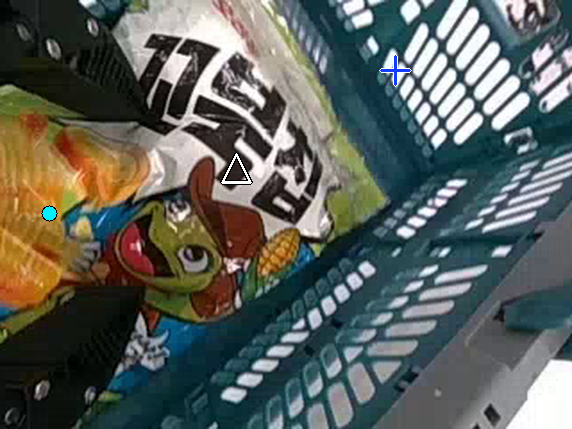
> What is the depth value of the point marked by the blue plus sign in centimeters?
26.9 cm
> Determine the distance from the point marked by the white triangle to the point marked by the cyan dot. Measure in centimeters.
7.5 cm
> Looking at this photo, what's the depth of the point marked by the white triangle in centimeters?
17.1 cm
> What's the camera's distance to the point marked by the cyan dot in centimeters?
14.5 cm
